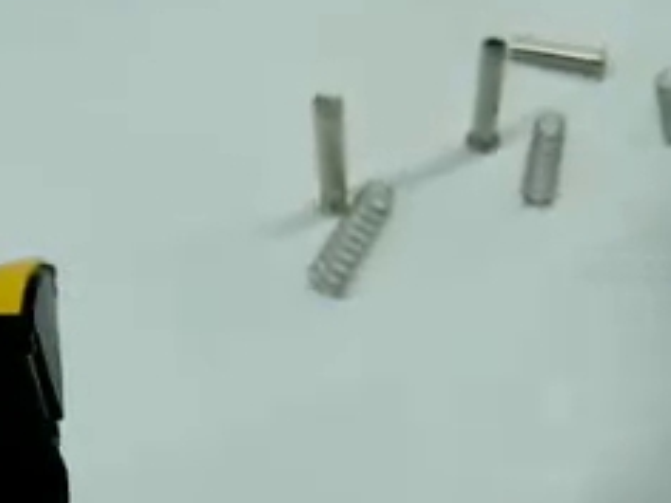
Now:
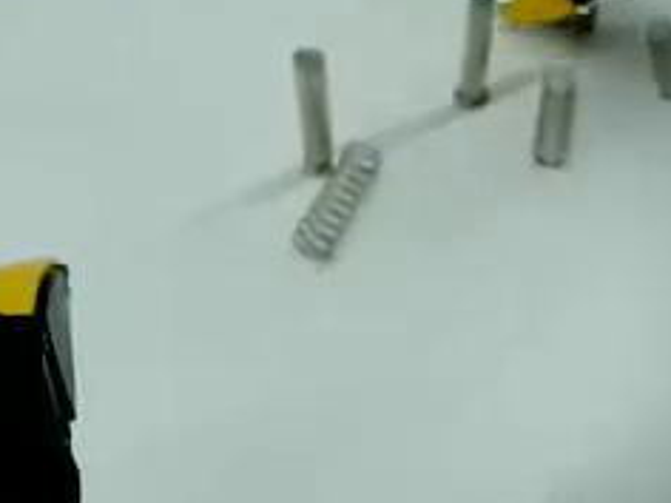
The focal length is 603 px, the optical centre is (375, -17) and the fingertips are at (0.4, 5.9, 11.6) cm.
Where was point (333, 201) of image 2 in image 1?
[347, 239]
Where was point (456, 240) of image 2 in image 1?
[465, 278]
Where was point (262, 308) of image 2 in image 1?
[275, 339]
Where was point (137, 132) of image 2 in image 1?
[154, 165]
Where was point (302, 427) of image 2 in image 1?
[311, 452]
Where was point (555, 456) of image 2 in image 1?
[556, 483]
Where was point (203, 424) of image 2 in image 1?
[212, 446]
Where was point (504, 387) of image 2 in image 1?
[509, 419]
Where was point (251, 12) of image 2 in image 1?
[268, 53]
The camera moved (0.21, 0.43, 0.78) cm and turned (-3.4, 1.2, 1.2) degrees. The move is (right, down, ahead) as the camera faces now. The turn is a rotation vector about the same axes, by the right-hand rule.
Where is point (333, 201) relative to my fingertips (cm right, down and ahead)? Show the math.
Match in image 1: (347, 239)
Lens distortion: too large to triangulate
Depth by eye ≈ 22.5 cm
Right of the camera ≈ -1.7 cm
Down from the camera ≈ 8.6 cm
Offset = (right, down, depth) - fingertips = (-1.7, 8.6, 22.5) - (0.4, 5.9, 11.6) = (-2.1, 2.7, 10.9) cm
Would closing now pinch that exact spot? no
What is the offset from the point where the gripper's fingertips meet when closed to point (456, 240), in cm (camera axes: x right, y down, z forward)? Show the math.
Match in image 1: (465, 278)
Lens distortion: too large to triangulate
Depth by eye ≈ 21.3 cm
Right of the camera ≈ 3.1 cm
Down from the camera ≈ 9.8 cm
Offset = (right, down, depth) - fingertips = (3.1, 9.8, 21.3) - (0.4, 5.9, 11.6) = (2.7, 3.9, 9.7) cm
Would closing now pinch that exact spot? no
